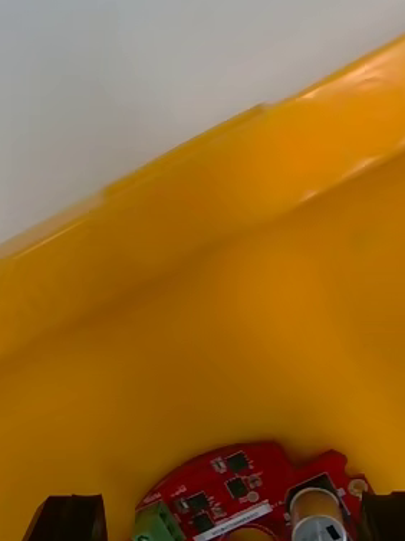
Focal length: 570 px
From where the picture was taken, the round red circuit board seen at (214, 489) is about 184 mm away.
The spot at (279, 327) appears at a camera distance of 169 mm.
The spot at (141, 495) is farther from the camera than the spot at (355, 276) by 28 mm.
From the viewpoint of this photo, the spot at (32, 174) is 157 mm away.
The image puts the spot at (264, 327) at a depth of 169 mm.
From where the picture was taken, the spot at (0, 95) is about 150 mm away.
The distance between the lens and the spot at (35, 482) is 191 mm.
